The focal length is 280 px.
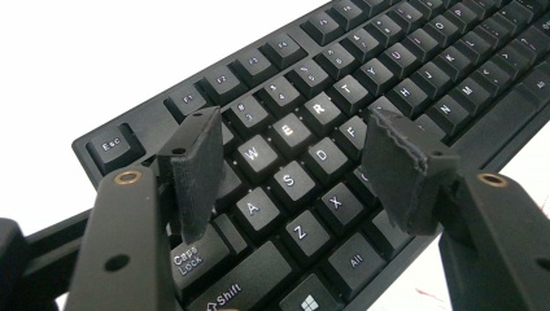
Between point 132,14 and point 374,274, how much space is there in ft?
0.65

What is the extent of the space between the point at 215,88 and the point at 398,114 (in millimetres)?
80

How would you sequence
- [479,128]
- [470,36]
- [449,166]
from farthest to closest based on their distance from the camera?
[470,36] > [479,128] > [449,166]

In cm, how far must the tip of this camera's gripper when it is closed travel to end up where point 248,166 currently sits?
2.1

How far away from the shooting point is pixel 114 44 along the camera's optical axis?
0.543 ft

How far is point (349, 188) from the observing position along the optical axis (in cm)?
11.9

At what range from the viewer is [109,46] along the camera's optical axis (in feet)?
0.54

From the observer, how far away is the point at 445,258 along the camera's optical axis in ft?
0.23

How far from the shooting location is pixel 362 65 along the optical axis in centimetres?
14.3

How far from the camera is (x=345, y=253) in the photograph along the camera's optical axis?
10.7 cm

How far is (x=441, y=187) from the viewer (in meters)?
0.07

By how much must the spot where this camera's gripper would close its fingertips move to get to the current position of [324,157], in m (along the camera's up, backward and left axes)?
(-0.005, -0.013, -0.017)

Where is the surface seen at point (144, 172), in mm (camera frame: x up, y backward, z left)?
(-5, -75, 35)

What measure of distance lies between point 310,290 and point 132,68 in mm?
148

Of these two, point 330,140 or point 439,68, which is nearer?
point 330,140

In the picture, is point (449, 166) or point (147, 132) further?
point (147, 132)

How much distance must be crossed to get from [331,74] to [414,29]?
0.06m

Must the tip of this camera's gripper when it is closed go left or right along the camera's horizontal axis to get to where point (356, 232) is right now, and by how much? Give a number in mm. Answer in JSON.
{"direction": "right", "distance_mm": 27}

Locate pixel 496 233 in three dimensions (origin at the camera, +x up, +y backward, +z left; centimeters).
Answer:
(-1.5, -5.4, -4.2)

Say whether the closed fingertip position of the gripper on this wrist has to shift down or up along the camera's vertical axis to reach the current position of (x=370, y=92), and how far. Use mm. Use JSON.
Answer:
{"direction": "up", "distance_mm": 27}

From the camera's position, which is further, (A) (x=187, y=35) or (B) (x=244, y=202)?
(A) (x=187, y=35)

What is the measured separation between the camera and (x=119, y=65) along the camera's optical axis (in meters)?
0.16

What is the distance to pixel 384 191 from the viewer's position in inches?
3.55

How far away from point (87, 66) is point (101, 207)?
132 mm

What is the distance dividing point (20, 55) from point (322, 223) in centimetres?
18.9

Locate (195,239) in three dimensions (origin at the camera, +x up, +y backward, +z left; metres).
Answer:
(-0.025, -0.083, 0.024)

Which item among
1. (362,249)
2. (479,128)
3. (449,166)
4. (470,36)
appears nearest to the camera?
(449,166)
